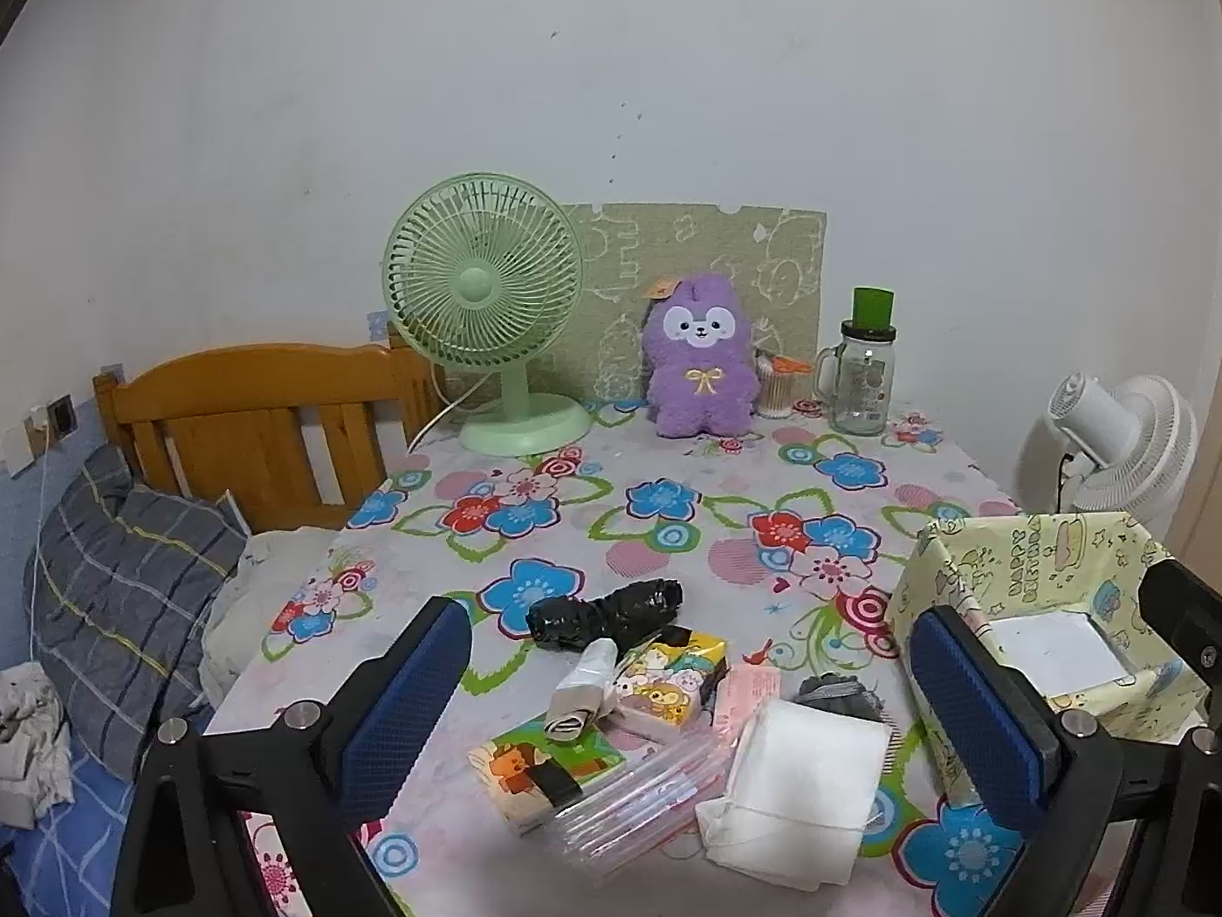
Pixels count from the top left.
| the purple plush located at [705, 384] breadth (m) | 0.13 |
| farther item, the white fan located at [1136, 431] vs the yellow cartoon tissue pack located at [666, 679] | white fan |
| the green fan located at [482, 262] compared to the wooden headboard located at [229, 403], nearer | green fan |
